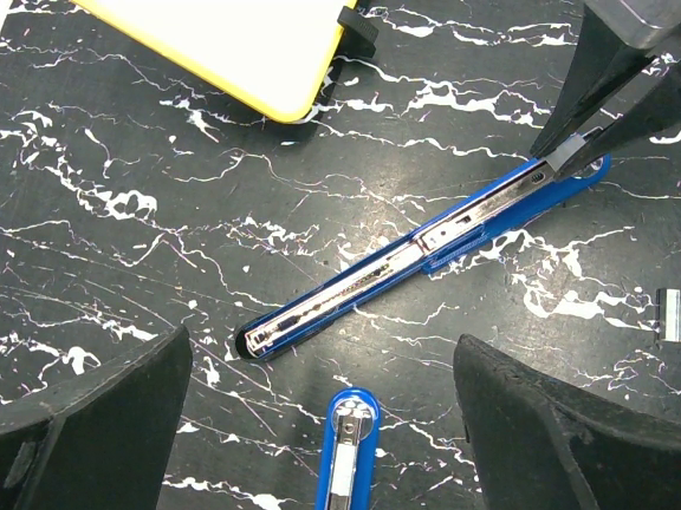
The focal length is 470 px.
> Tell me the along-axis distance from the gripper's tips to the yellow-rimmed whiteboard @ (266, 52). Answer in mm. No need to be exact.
244 mm or so.
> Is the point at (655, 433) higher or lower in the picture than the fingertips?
In the picture, the point at (655, 433) appears lower than the fingertips.
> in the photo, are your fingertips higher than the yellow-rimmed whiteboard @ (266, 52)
No.
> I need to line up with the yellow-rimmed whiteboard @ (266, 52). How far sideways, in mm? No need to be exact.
Best guess: 40 mm left.
